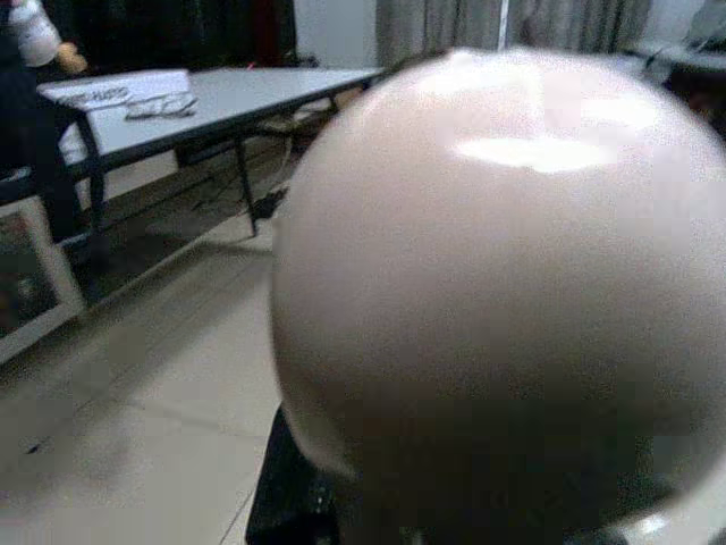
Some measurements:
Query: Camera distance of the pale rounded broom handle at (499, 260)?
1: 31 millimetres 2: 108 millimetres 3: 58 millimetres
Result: 3
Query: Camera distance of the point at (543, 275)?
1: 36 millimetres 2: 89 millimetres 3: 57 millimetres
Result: 3
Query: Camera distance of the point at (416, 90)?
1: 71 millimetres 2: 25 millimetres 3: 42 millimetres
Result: 1
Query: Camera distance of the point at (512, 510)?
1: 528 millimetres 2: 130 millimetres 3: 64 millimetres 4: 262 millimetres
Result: 3
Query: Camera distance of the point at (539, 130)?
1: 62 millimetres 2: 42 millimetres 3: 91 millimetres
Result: 1
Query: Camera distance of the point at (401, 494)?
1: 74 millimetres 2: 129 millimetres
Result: 1
